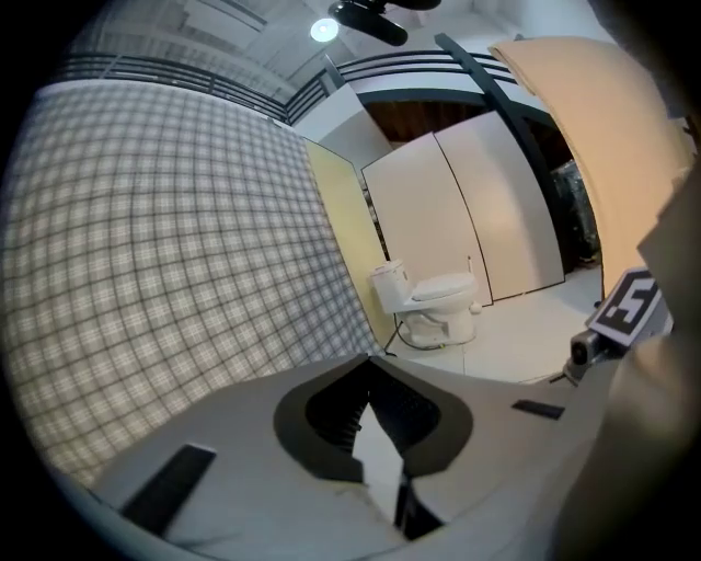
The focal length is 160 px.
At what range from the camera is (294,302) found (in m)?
0.624

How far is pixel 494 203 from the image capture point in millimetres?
987

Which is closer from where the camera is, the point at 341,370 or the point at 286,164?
the point at 341,370

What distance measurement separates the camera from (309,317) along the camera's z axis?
0.671 metres

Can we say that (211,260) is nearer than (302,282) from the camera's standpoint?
Yes

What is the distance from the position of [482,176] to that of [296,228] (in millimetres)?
1418

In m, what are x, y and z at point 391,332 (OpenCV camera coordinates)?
(0.259, 0.401, 1.224)

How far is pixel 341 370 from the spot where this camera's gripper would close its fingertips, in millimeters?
34

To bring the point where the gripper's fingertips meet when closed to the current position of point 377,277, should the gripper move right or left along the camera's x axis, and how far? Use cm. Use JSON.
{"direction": "right", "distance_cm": 11.1}

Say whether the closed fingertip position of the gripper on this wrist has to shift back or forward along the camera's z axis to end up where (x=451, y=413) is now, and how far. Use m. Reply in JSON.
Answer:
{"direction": "back", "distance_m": 0.065}

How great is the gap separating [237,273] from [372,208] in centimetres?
129.4

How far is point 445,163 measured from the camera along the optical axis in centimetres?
110.7

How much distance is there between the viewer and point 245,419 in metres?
0.044

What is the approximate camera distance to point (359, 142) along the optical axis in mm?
1527

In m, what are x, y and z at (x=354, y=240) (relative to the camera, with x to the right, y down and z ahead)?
(-0.024, -0.271, 1.092)

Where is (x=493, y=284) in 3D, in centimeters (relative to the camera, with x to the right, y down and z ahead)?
(106.3, 2.9, 108.4)

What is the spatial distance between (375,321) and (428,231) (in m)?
0.847

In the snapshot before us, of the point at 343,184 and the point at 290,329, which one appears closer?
the point at 290,329

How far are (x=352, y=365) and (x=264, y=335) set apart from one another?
1.774 feet

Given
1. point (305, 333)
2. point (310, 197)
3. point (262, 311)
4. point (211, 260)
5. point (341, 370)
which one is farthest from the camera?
point (310, 197)

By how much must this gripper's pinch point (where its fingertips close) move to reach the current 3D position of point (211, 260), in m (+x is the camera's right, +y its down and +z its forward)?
(-0.435, -0.113, 0.279)

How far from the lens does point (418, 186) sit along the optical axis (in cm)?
124.2

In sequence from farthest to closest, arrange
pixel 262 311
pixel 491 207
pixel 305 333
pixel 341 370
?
pixel 491 207, pixel 305 333, pixel 262 311, pixel 341 370

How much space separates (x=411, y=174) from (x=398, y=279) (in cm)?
97.7

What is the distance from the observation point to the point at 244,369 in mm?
419

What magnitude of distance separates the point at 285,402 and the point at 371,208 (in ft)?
5.176

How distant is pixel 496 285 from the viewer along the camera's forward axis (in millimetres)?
1072
